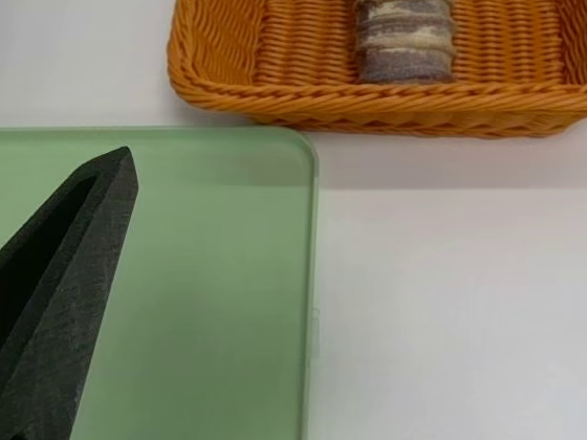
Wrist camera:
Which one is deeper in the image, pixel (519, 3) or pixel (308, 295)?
pixel (519, 3)

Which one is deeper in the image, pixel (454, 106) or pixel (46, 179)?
pixel (46, 179)

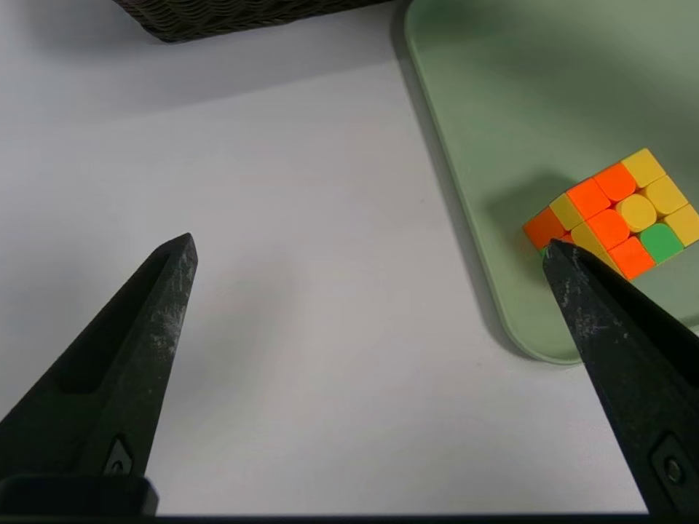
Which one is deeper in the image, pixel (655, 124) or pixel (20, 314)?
pixel (655, 124)

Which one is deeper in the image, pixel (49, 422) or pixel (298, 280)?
pixel (298, 280)

